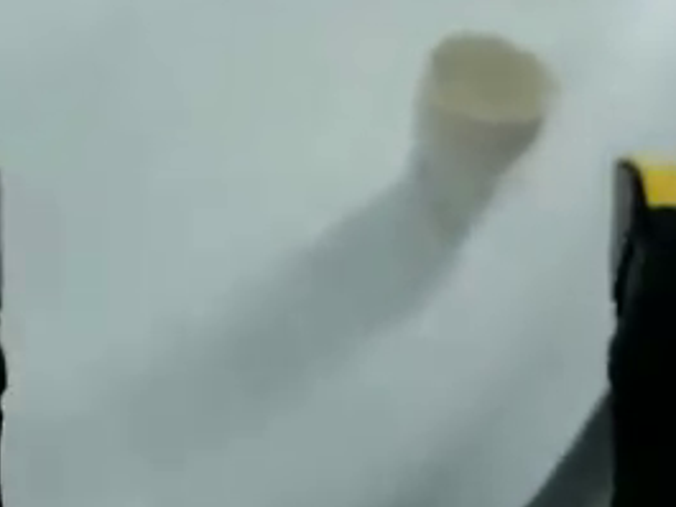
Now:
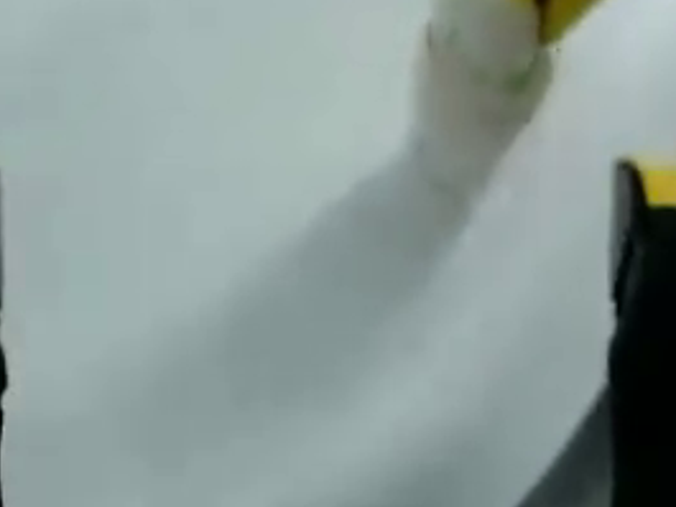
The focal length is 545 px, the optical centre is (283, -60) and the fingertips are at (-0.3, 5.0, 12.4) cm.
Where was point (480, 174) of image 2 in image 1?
[483, 197]
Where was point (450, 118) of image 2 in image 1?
[454, 141]
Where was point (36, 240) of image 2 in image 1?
[35, 250]
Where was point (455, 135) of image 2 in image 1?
[459, 159]
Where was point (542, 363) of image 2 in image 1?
[543, 375]
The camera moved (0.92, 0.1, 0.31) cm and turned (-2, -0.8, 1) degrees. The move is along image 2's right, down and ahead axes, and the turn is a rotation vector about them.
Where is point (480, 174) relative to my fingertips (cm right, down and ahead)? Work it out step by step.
Match in image 1: (483, 197)
Lens distortion: too large to triangulate
Depth: about 27.5 cm
Right of the camera: about 11.2 cm
Down from the camera: about 13.3 cm
Offset = (right, down, depth) - fingertips = (11.2, 13.3, 27.5) - (-0.3, 5.0, 12.4) = (11.5, 8.3, 15.1) cm
Between the fingers? no
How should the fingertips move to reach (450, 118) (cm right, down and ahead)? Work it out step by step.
Match in image 1: (454, 141)
Lens distortion: too large to triangulate
Depth: about 25.2 cm
Right of the camera: about 8.3 cm
Down from the camera: about 8.9 cm
Offset = (right, down, depth) - fingertips = (8.3, 8.9, 25.2) - (-0.3, 5.0, 12.4) = (8.6, 3.9, 12.8) cm
Between the fingers? no
